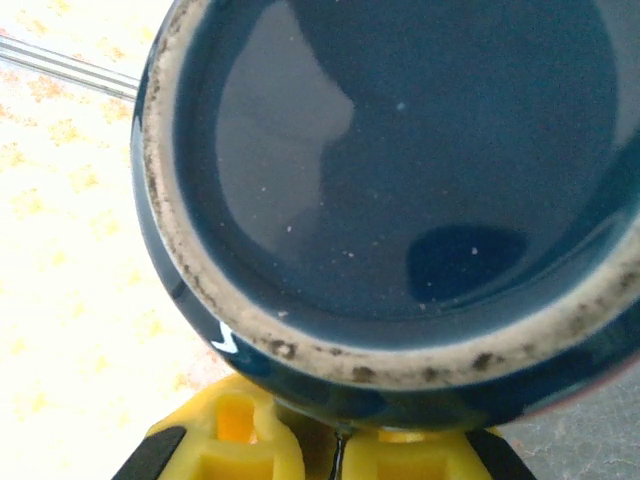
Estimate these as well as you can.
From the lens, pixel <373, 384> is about 52 mm away.
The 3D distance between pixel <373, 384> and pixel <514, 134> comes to 41 mm.
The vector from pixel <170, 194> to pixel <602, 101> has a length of 67 mm.
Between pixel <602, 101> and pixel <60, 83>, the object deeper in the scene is pixel <60, 83>.
